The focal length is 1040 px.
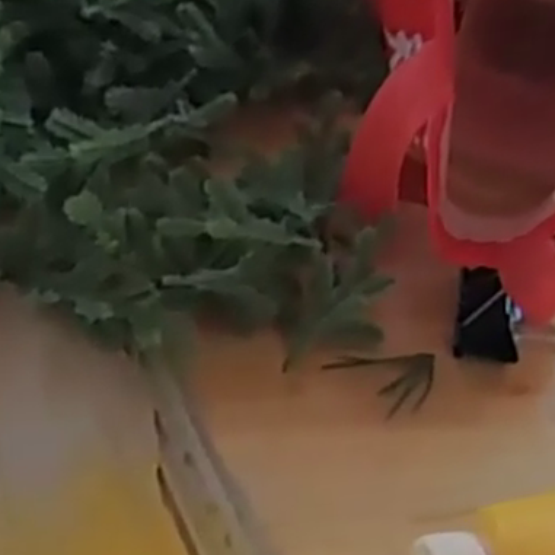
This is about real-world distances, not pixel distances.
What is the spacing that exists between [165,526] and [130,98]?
0.697 ft

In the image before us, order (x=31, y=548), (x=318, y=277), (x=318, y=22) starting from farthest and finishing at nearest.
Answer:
(x=318, y=22) → (x=318, y=277) → (x=31, y=548)

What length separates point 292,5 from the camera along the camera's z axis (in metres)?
0.575

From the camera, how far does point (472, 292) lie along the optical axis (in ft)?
1.542

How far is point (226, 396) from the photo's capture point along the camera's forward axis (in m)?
0.443

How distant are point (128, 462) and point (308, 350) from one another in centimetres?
9.3

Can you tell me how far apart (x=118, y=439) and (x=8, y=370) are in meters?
0.056

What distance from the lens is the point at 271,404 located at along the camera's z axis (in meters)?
0.443

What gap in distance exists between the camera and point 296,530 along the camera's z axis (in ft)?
1.392

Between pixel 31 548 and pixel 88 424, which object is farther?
pixel 88 424

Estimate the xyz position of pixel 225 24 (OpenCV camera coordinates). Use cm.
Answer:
(-2.8, -13.7, 55.4)

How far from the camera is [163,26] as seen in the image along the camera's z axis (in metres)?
0.527

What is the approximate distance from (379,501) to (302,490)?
32 mm

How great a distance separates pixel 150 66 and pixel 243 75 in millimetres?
50

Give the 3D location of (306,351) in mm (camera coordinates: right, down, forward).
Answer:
(13, 32, 450)

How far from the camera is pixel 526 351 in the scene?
17.97 inches

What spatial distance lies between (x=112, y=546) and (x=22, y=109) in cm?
21.3

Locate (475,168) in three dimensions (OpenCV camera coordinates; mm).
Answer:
(104, -57, 538)

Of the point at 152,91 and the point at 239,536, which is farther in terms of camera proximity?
the point at 152,91

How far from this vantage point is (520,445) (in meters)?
0.445

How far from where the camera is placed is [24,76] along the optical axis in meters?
0.503

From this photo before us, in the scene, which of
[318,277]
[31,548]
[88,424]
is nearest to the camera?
[31,548]

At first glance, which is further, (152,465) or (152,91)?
(152,91)
